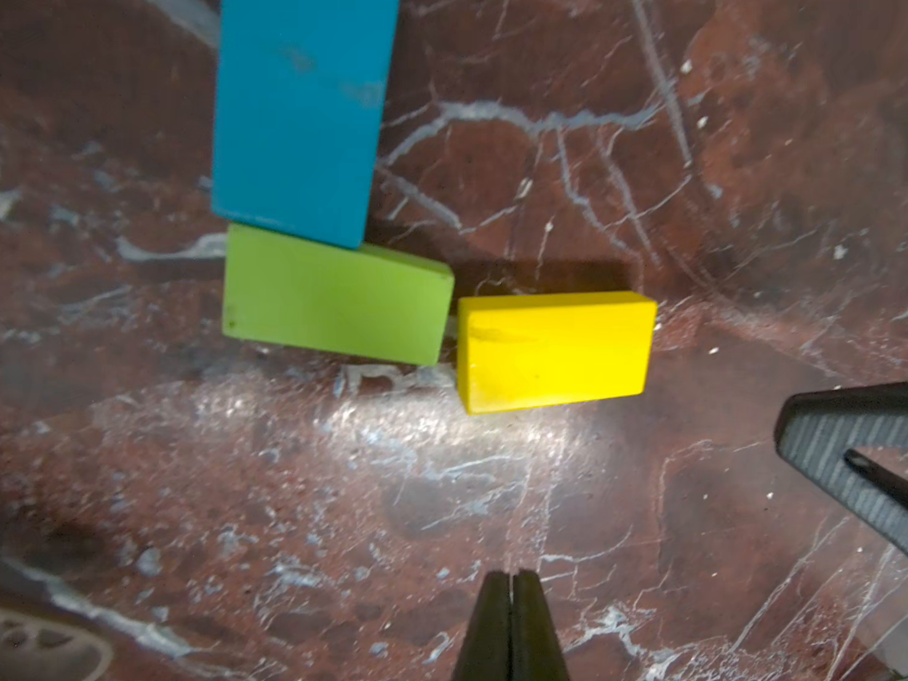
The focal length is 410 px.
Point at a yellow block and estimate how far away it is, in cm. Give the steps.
Position in the image: (545, 350)
Opposite edges: (555, 294), (559, 403)
Apparent size = √((559 − 555)² + (403 − 294)²) = 109 px
True size ≈ 3.1 cm
Depth = focal length × true size / apparent size = 410 × 3.1 / 109 = 11.7 cm
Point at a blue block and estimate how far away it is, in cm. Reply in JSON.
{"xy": [303, 43], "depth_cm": 7.9}
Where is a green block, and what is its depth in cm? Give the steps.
Position in the image: (307, 294)
Opposite edges: (326, 350), (342, 248)
Apparent size = √((342 − 326)² + (350 − 248)²) = 103 px
True size ≈ 2.4 cm
Depth = focal length × true size / apparent size = 410 × 2.4 / 103 = 9.6 cm
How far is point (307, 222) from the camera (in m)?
0.089
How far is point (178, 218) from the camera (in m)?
0.093
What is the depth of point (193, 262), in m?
0.098
